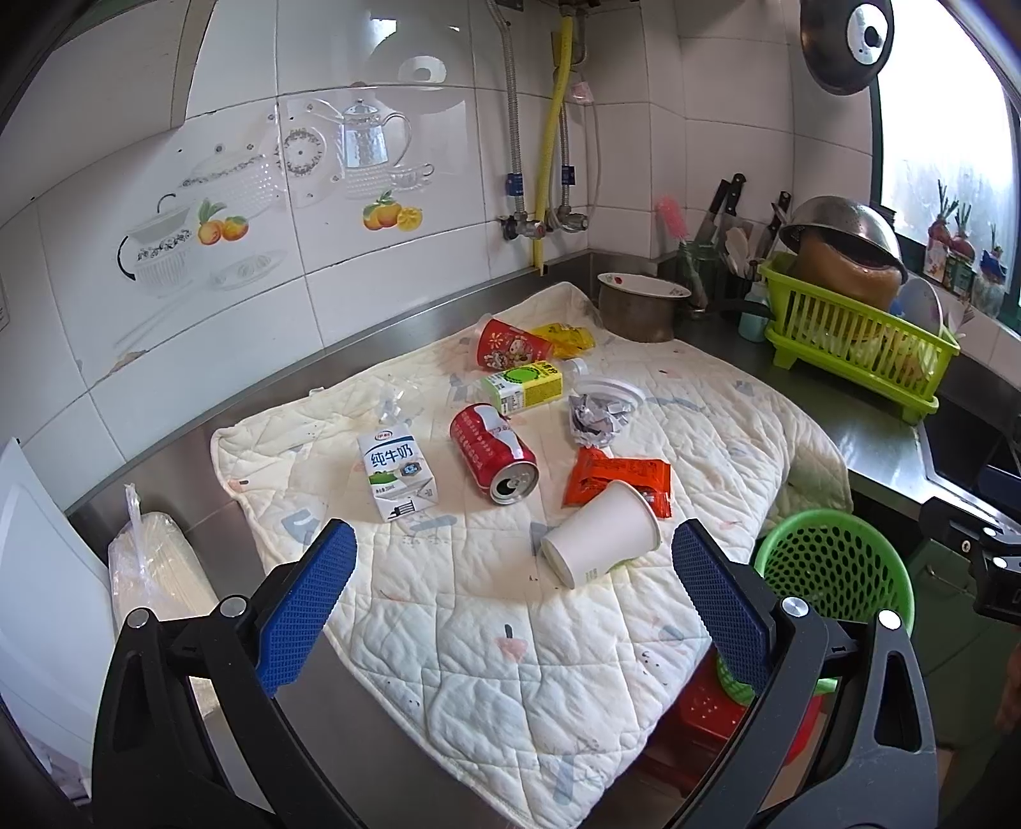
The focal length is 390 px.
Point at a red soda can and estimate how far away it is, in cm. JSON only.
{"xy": [505, 470], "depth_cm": 37.3}
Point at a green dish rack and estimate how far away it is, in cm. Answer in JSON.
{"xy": [849, 338], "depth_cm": 48.4}
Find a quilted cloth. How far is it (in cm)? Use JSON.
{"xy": [533, 686], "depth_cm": 24.4}
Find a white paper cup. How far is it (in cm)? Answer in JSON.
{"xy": [614, 528], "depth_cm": 30.1}
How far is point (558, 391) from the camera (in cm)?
54.0
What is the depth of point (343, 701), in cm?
23.4
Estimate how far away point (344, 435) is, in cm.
50.3
